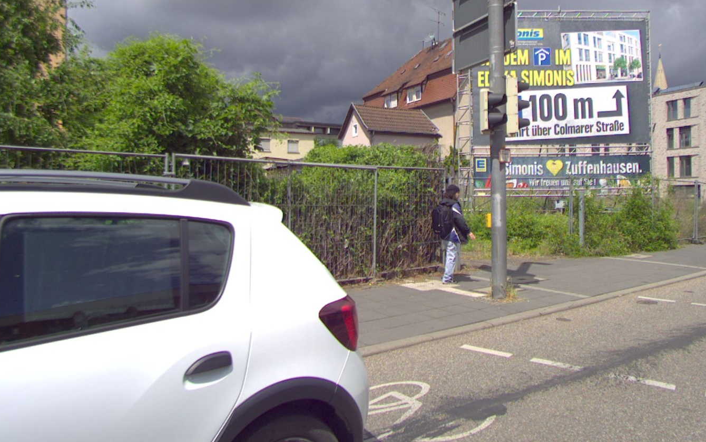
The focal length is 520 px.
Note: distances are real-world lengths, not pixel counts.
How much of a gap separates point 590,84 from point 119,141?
1500 centimetres

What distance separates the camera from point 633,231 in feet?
46.8

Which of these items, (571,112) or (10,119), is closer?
(10,119)

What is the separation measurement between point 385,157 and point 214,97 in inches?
148

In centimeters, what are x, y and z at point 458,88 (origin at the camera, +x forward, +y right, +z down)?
(1729, 356, -426)

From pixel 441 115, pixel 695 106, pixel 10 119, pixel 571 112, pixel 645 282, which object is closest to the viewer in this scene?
pixel 10 119

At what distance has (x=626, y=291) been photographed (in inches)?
324

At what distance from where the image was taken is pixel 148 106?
737cm

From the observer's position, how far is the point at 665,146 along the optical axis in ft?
206

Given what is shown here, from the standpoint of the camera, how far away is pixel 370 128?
92.2 feet

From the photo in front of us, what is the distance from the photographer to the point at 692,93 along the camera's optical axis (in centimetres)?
5975

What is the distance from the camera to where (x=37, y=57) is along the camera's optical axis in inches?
327

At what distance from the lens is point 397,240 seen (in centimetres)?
955

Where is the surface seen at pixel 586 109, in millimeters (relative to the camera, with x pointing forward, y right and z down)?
(16918, 7694, -3530)

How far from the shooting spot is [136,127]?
7.39m

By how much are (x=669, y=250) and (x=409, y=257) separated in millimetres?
8500

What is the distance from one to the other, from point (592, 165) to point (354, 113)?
15.7 metres

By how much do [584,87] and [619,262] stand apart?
25.1 ft

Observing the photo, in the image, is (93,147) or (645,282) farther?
(645,282)

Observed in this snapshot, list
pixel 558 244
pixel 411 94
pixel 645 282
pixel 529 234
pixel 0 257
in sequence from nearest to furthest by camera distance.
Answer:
pixel 0 257 < pixel 645 282 < pixel 558 244 < pixel 529 234 < pixel 411 94

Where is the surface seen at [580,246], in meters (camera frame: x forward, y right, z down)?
(13.14, 5.75, 0.60)

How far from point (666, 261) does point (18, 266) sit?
498 inches

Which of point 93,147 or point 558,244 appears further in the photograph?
point 558,244
